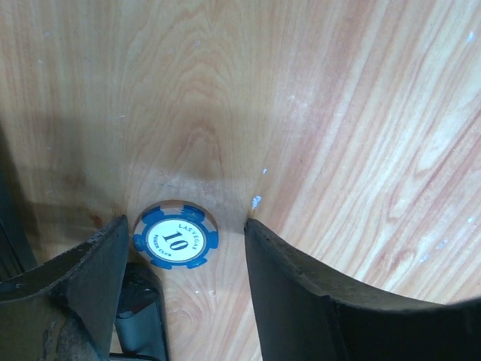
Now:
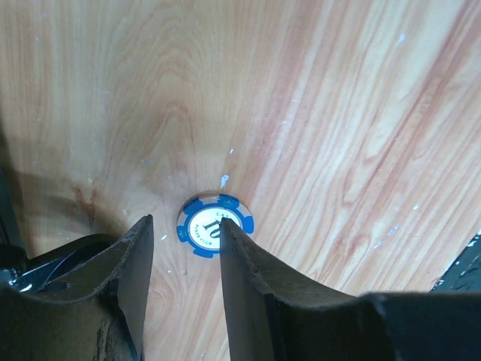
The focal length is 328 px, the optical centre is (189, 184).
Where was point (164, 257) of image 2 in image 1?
[191, 279]
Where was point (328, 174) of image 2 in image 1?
[373, 190]
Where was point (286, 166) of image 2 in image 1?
[326, 184]
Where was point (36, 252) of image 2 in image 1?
hidden
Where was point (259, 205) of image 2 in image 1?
[294, 225]
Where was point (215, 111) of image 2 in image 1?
[246, 130]
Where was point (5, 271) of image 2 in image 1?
hidden
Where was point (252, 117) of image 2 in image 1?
[288, 134]
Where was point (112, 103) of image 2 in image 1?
[129, 127]
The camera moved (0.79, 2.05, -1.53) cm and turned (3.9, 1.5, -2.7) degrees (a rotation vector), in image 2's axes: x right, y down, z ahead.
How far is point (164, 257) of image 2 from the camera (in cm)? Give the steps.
Match in image 1: (191, 279)
Lens distortion: small
With the camera's turn undone = (191, 279) rotated by (-3.9, -1.5, 2.7) degrees = (177, 304)
Disparity in y = 304 - 257 = 47 px
Pixels from centre = 304 - 184 = 120 px
Depth = (focal length * move down - pixels from centre * move ahead) / disparity = (328 * 2.05 - 120 * (-1.53)) / 47 = (672.4 - (-183.6)) / 47 = 856 / 47 = 18.2 cm
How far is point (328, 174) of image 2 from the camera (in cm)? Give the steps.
Match in image 1: (373, 190)
Lens distortion: small
With the camera's turn undone = (373, 190) rotated by (-3.9, -1.5, 2.7) degrees = (362, 221)
Disparity in y = 221 - 174 = 47 px
Pixels from centre = 221 - 184 = 37 px
Depth = (focal length * move down - pixels from centre * move ahead) / disparity = (328 * 2.05 - 37 * (-1.53)) / 47 = (672.4 - (-56.61)) / 47 = 729.01 / 47 = 15.5 cm
